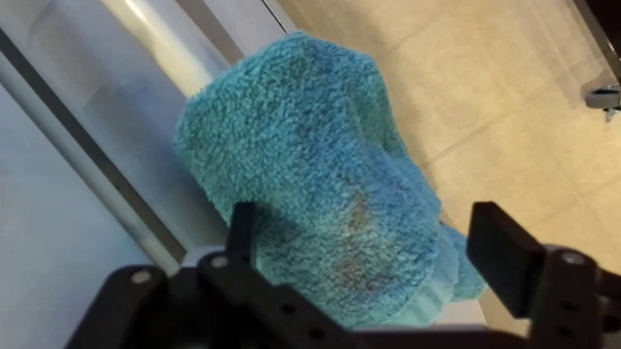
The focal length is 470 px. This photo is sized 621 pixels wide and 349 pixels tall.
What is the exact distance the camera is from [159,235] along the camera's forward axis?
0.168m

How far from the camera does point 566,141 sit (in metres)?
0.888

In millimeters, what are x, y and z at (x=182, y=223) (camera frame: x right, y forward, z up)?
(-52, 185, -20)

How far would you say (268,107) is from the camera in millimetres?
159

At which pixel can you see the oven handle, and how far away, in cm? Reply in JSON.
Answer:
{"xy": [140, 5], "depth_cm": 16.0}

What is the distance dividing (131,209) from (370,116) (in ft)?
0.328

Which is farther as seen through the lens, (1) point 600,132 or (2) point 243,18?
(1) point 600,132

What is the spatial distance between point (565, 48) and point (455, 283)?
0.819 metres

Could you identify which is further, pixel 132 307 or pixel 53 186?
pixel 53 186

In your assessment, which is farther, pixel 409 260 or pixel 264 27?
pixel 264 27

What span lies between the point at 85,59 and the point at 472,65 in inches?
31.01

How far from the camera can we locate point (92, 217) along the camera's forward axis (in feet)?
0.454

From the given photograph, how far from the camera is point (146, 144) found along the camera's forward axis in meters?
0.196

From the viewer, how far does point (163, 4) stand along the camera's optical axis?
0.168m

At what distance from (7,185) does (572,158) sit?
957mm

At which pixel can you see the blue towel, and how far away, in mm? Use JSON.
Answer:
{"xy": [306, 131], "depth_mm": 162}

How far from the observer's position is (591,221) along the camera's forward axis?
0.924 meters

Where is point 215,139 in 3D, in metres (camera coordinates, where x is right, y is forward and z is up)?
(-0.033, 0.159, 0.012)

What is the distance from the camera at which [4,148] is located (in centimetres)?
12.5
